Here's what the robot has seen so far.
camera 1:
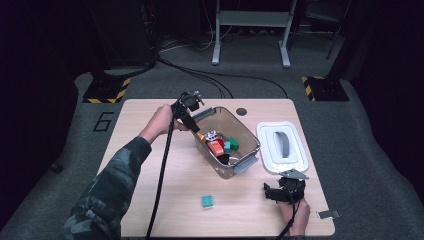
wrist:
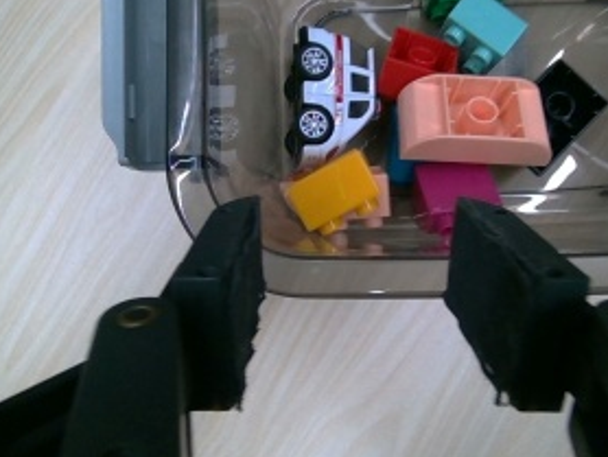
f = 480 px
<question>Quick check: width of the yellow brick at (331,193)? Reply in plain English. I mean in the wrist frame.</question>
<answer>Best guess: 2.4 cm.</answer>
